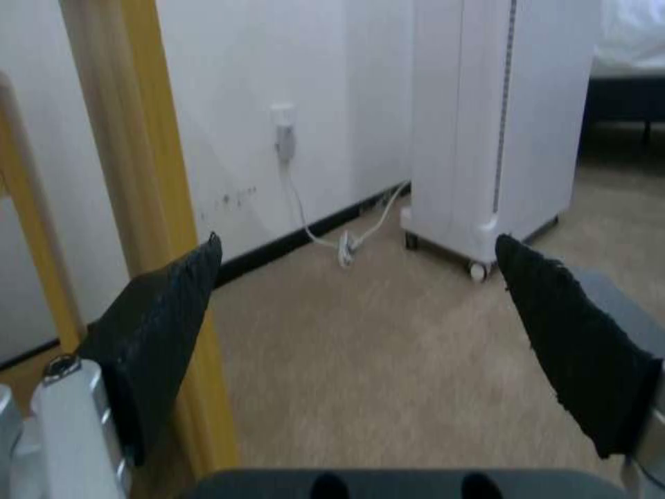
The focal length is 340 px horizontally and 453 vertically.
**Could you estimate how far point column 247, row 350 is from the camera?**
838 millimeters

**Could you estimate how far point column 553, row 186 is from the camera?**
1159 millimeters

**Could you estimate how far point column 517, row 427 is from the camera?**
644 millimeters

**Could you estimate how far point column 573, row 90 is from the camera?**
1097 millimeters

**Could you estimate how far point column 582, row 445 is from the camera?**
608 millimeters

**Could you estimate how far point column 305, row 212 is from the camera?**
1223 millimeters

